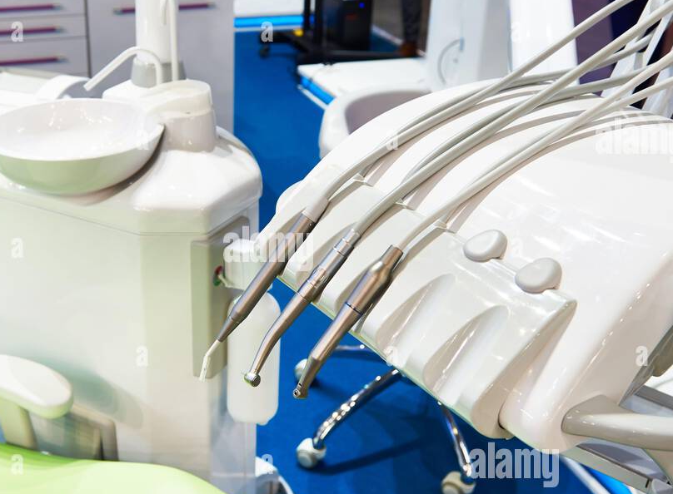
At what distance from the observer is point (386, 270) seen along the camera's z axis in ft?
2.59

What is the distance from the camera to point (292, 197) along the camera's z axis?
940 mm

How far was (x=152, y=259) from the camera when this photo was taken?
1.42 m

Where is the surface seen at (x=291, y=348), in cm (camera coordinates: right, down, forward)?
(-14, 31, 273)

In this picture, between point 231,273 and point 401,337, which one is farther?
point 231,273

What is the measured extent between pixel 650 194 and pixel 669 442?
212 mm

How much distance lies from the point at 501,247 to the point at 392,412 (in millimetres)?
1710

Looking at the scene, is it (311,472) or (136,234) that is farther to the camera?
(311,472)

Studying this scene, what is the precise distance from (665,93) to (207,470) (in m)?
1.03

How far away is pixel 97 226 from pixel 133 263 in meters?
0.08

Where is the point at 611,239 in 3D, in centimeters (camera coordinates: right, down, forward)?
(22, -1, 76)

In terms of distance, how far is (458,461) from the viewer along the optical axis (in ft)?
7.26

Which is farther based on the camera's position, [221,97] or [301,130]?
[301,130]

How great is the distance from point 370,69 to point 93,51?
84.9 inches

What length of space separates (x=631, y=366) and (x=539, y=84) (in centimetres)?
41

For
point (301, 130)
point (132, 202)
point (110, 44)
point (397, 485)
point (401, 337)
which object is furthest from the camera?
point (301, 130)

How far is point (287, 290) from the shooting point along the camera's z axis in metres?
2.80

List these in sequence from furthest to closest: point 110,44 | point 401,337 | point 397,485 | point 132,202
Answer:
point 110,44 → point 397,485 → point 132,202 → point 401,337

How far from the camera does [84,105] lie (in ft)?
4.98

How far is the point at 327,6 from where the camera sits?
5.50m

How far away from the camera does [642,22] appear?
36.3 inches

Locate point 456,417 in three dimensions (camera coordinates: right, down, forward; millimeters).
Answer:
(301, 431, 2295)

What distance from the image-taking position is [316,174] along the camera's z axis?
96 cm
